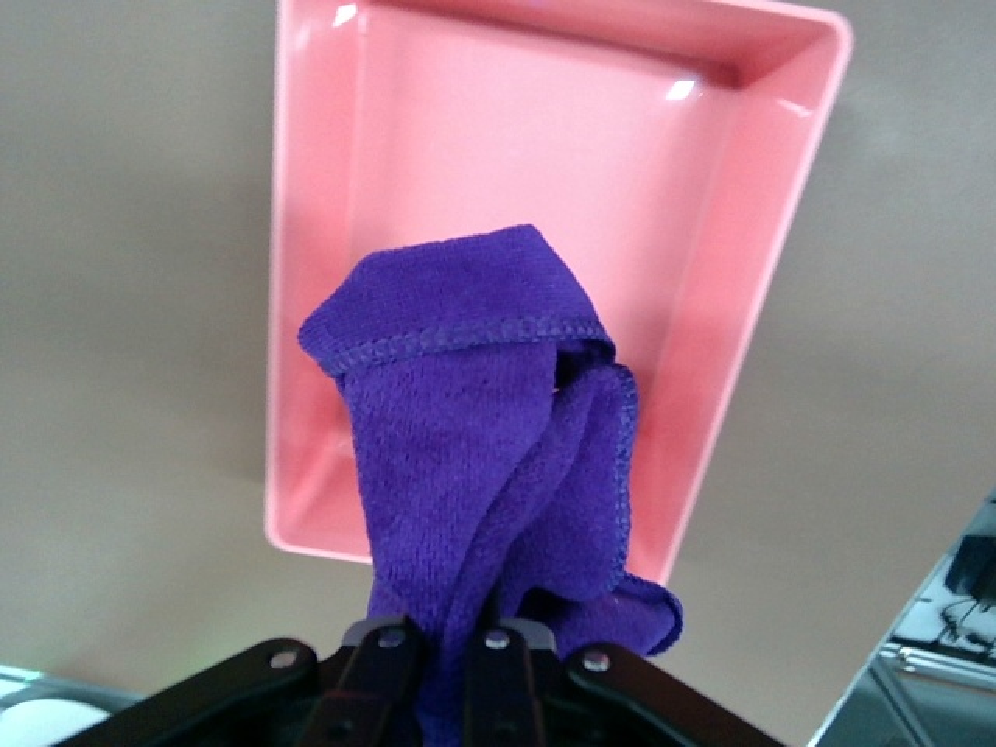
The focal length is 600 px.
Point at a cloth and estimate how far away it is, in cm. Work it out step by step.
Location: (483, 452)
Opposite edges: (364, 513), (634, 443)
Apparent size = √((634 - 364)² + (513 - 443)²) = 279 px
Actual size ≈ 7.6 cm
Depth = focal length × actual size / apparent size = 600 × 7.6 / 279 = 16.3 cm
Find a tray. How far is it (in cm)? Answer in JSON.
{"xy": [467, 126], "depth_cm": 36.0}
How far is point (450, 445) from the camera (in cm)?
15.1
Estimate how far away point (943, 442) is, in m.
0.435
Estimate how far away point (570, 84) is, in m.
0.351
